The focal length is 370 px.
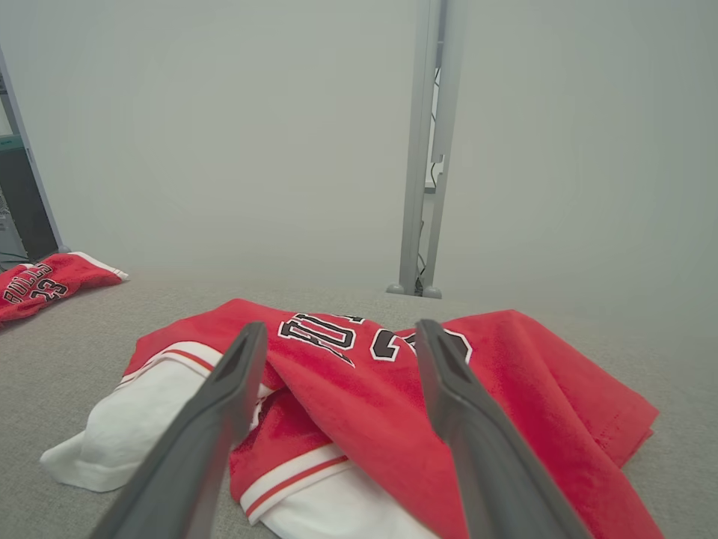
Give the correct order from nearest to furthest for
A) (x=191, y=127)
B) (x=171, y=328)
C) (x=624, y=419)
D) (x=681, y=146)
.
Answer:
(x=624, y=419)
(x=171, y=328)
(x=681, y=146)
(x=191, y=127)

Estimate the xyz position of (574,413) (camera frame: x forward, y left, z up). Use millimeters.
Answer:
(212, -124, -83)

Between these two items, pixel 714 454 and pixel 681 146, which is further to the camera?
pixel 681 146

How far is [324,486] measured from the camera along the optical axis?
18.8 cm

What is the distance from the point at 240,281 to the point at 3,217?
1738 millimetres

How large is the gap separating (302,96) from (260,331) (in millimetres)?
700

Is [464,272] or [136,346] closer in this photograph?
[136,346]

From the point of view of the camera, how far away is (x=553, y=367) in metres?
0.253

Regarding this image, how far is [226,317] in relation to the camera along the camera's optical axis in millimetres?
281

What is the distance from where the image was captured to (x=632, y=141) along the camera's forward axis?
0.603m

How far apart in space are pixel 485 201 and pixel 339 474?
0.602 m

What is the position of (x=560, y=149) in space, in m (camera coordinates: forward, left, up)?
(0.634, -0.327, 0.194)

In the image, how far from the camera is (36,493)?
192 millimetres

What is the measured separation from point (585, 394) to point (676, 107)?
1.853 ft

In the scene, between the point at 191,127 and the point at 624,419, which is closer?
the point at 624,419

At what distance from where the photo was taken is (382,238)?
76.8 centimetres

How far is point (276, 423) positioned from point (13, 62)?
1.142 m

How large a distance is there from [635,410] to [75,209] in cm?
120.3

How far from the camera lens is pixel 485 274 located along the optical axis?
2.441 ft

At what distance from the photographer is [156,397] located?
0.204 m

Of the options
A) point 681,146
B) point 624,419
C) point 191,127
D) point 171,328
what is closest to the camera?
point 624,419

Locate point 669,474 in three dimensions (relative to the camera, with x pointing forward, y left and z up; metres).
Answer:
(0.221, -0.191, -0.125)

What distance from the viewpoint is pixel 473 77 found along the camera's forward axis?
2.078 feet
